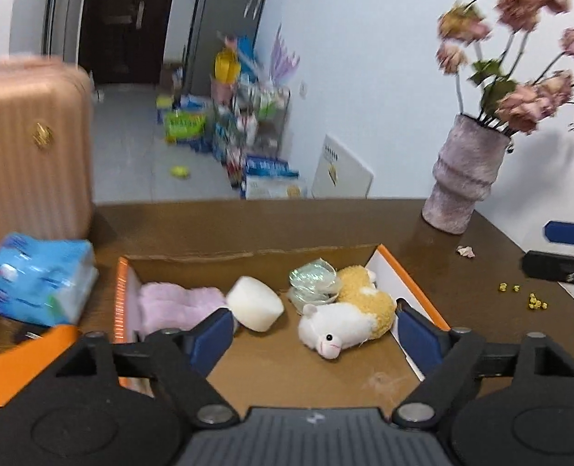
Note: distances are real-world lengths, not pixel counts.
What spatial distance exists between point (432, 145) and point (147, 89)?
394.3 cm

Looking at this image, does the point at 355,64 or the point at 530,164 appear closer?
the point at 530,164

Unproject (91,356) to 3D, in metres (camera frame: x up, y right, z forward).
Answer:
(-0.037, -0.059, 0.086)

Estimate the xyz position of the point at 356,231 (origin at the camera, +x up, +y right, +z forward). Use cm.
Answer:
(0.2, 12.4, 60.8)

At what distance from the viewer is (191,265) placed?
0.370 m

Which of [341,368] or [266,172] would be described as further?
[266,172]

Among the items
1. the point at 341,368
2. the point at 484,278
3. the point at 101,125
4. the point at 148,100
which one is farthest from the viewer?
the point at 148,100

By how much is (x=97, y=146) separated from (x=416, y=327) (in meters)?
2.836

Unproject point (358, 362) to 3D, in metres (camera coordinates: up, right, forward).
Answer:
(-0.149, 0.080, 0.368)

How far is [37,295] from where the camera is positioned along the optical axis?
297 millimetres

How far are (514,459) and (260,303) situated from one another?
33.5 centimetres

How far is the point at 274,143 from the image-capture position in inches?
83.43

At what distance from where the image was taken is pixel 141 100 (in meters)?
3.480

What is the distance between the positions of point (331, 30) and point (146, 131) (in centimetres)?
191.1

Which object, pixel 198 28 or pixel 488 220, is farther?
pixel 198 28

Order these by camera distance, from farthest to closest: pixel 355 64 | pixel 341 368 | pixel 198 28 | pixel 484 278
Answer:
pixel 198 28 → pixel 355 64 → pixel 484 278 → pixel 341 368

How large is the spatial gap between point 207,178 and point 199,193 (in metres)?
0.200

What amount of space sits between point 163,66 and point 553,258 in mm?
4706

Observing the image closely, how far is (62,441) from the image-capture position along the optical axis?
0.044 meters

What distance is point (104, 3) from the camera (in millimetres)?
3108

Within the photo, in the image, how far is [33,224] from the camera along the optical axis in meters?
0.360

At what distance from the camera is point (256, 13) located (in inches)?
96.66

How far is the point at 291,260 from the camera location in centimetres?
41.0
